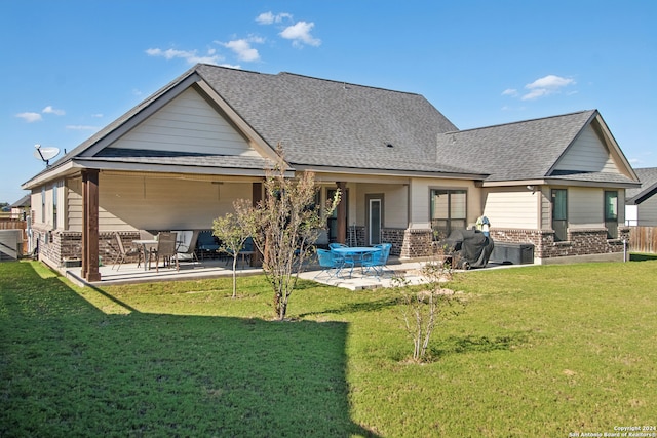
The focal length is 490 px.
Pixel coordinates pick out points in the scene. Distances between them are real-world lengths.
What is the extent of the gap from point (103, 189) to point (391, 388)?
39.2 ft

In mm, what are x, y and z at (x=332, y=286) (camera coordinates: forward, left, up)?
(11625, -85, -1596)

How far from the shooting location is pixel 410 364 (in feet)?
19.1

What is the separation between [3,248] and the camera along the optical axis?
17891mm

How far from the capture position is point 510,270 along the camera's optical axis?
15.1m

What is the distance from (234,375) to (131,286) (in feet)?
22.3

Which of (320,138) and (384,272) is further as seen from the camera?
(320,138)

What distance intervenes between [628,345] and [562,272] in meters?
8.60

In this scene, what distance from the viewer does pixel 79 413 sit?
4285 mm

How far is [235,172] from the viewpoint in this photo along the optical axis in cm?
1275

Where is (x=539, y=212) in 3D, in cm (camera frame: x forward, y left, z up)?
(1716, -733, 21)

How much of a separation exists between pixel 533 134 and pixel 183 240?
13834 millimetres

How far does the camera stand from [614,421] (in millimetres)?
4363

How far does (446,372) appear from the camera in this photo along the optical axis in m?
5.55

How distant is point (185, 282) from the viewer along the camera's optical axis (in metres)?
11.9

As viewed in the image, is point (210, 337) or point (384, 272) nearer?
point (210, 337)

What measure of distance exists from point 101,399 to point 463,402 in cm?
341

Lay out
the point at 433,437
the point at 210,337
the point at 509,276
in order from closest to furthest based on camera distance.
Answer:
the point at 433,437, the point at 210,337, the point at 509,276

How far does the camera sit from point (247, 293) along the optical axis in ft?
34.3

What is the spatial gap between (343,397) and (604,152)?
19.0 metres

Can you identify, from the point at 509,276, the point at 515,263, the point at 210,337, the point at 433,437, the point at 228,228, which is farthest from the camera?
the point at 515,263

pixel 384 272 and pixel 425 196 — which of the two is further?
pixel 425 196

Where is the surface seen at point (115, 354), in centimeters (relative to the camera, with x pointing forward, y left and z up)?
(601, 259, -165)
